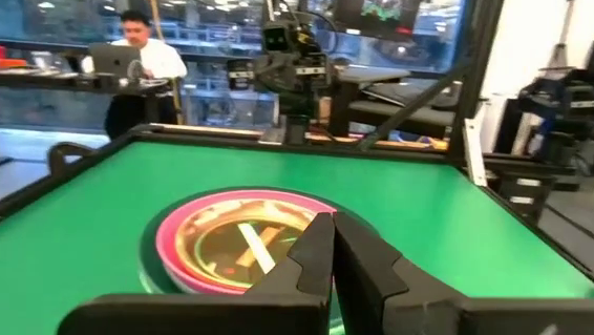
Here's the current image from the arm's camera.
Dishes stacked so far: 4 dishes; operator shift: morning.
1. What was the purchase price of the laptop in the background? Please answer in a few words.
The price cannot be determined.
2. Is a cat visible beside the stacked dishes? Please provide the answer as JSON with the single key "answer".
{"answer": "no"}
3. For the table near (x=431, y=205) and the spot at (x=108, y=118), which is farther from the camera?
The more distant is the spot at (x=108, y=118).
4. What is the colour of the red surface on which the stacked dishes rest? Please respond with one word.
Green
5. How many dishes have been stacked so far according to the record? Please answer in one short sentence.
According to the record, 4 dishes have been stacked so far.
